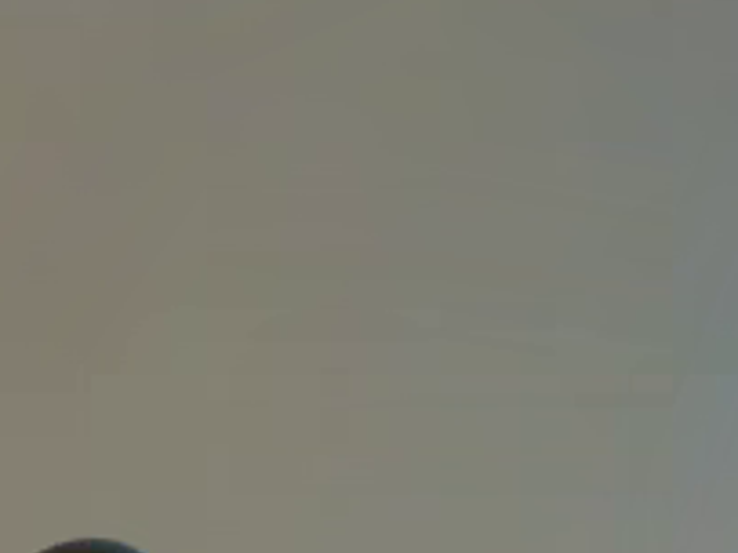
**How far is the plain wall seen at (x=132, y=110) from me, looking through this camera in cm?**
50.6

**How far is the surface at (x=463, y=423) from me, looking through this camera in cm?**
64.8

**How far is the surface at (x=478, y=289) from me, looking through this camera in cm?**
61.2

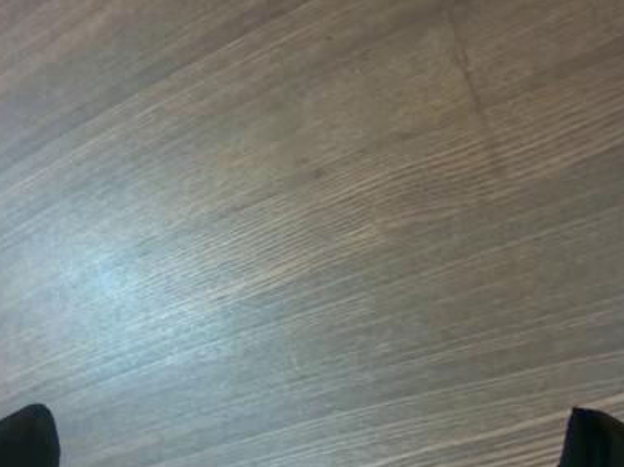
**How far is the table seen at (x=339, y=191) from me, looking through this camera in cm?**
31.4

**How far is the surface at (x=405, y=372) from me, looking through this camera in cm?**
30.4

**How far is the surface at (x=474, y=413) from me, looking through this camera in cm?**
29.3

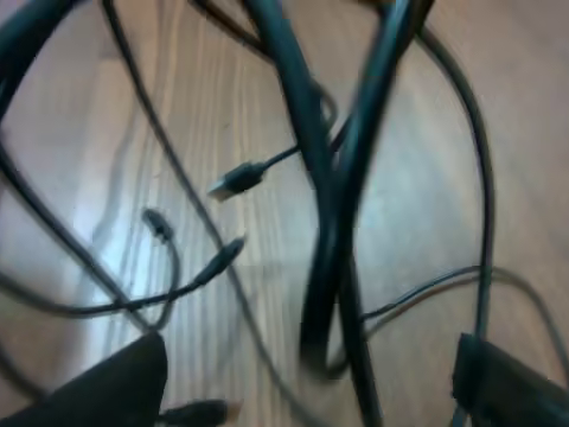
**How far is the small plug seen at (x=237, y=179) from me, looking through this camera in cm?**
28.9

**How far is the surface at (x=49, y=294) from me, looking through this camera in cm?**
26.7

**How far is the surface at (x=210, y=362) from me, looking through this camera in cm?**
22.5

